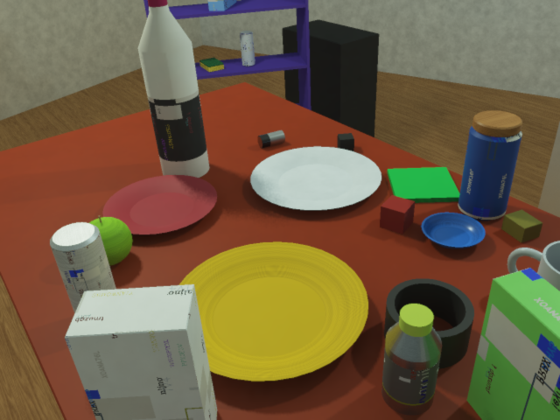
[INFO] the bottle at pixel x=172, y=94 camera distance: 86.0 cm
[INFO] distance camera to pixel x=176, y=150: 91.3 cm
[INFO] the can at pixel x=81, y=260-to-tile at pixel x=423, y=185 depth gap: 30.5 cm
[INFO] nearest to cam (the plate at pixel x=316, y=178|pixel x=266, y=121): the plate at pixel x=316, y=178
